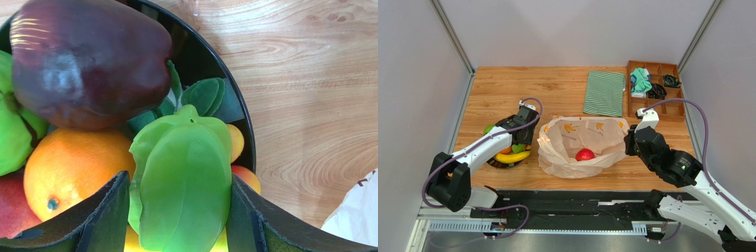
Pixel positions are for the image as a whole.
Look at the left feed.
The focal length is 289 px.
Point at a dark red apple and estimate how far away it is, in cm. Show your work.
Position in the image: (88, 54)
Edges: (12, 55), (166, 65)
Size in pixels = √((166 - 12)² + (65 - 55)²) = 154 px
True size ≈ 7.4 cm
Depth = focal length · true size / size in pixels = 289 · 7.4 / 154 = 13.9 cm
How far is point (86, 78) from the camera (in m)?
0.131
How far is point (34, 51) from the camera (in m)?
0.130
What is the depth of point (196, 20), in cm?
19.1
